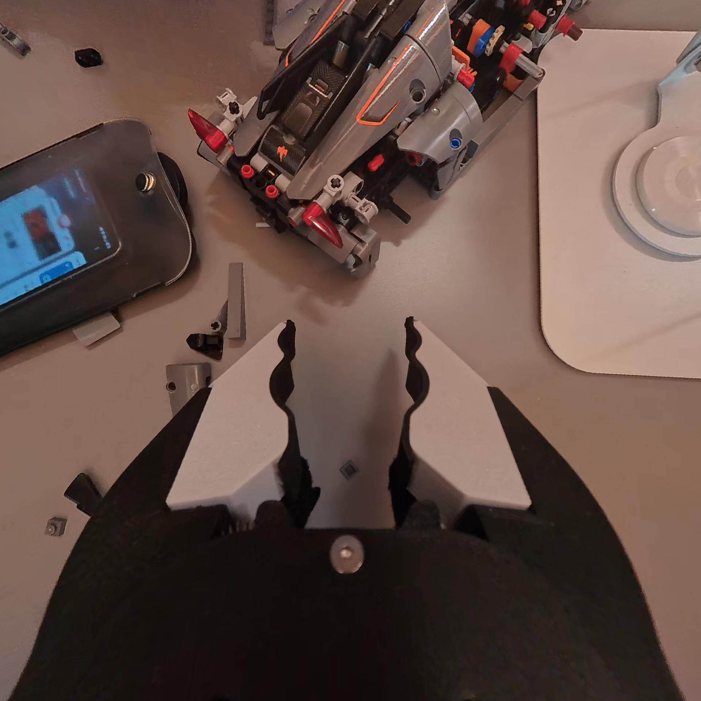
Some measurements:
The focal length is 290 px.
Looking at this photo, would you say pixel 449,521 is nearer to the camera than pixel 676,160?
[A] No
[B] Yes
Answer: B
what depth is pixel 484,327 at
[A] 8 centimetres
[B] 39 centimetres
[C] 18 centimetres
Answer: C
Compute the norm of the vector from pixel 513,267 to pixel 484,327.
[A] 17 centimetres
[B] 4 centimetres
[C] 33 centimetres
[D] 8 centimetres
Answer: B
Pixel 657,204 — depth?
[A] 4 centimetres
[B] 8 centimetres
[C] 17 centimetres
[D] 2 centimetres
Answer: C
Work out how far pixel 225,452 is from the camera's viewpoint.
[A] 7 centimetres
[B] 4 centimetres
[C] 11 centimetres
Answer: A
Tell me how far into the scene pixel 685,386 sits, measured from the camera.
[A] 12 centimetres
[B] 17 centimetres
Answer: B
